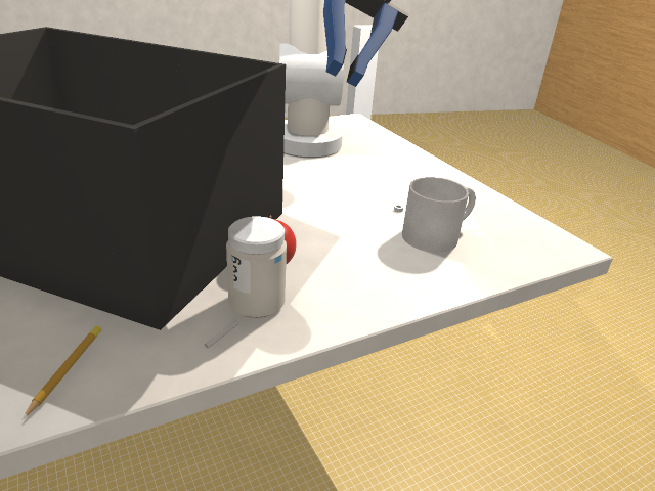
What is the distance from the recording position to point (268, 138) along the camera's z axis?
690 millimetres

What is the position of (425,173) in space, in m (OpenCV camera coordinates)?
(0.181, -0.133, 0.970)

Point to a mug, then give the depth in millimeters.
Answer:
(436, 217), 701 millimeters

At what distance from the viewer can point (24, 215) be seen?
0.548m

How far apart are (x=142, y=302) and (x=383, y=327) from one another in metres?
0.258

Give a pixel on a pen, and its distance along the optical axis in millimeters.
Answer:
[62,370], 488 millimeters

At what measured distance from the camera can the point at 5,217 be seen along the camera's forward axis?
22.09 inches

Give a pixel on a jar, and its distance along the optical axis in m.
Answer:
(256, 266), 0.540 m

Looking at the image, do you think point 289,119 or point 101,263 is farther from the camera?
point 289,119

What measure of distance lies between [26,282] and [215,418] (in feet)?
2.400

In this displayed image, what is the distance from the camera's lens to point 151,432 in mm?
1189

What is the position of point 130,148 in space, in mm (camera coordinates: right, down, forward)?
(-170, -84, 453)

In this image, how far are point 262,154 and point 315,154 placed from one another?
31.9cm

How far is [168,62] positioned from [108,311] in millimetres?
370

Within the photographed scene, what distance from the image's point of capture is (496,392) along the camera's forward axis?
4.474ft

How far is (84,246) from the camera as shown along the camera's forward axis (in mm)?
536

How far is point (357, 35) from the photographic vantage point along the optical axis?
174.9cm

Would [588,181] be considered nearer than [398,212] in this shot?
No

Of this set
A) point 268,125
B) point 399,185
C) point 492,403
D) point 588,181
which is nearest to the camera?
point 268,125

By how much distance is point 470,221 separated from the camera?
81.6 cm
